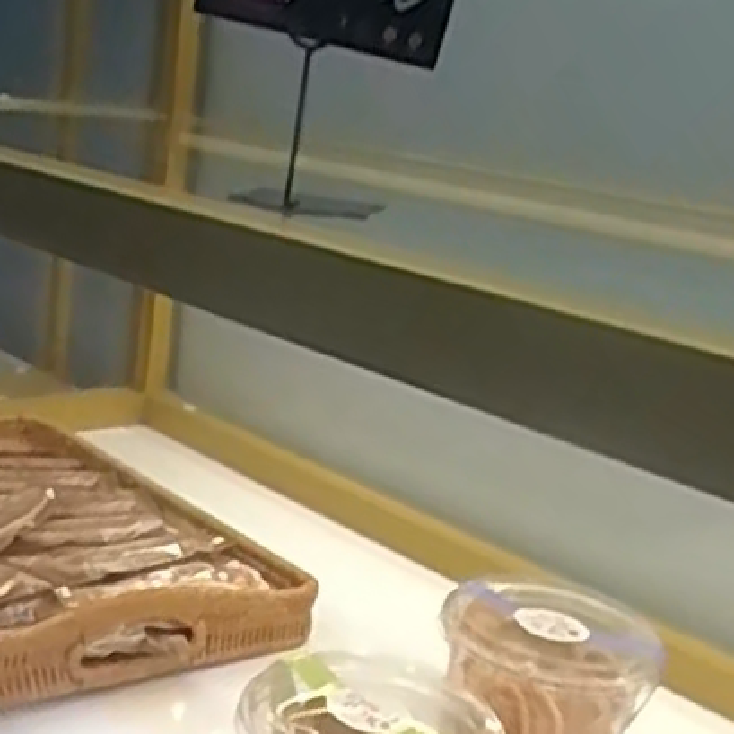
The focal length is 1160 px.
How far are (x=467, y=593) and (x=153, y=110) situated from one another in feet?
2.184

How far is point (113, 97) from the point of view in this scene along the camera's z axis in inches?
45.08

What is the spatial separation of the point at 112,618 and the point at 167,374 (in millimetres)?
603

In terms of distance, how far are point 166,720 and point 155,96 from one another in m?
0.675

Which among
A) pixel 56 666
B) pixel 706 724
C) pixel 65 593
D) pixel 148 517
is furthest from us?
pixel 148 517

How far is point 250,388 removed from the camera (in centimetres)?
123.0

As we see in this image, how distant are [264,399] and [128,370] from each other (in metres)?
0.147

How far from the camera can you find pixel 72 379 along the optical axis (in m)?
1.236

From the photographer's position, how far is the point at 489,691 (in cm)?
59.6

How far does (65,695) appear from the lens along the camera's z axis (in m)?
0.619

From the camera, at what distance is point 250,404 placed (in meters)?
1.239

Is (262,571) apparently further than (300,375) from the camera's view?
No

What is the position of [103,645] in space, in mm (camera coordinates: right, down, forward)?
(-148, 156, 632)

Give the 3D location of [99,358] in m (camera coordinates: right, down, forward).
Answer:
(-0.281, -0.010, 1.210)

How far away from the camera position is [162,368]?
1208 millimetres

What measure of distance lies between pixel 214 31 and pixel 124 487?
42.7 cm

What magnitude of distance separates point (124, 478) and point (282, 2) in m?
0.538

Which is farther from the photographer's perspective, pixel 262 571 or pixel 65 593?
pixel 262 571

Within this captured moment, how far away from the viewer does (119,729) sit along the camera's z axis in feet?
2.124

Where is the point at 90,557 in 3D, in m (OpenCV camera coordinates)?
(-0.181, 0.124, 0.742)

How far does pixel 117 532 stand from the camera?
79.9 centimetres

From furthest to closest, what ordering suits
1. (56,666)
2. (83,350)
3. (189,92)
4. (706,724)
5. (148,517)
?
(83,350)
(189,92)
(148,517)
(706,724)
(56,666)

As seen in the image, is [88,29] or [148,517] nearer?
[148,517]
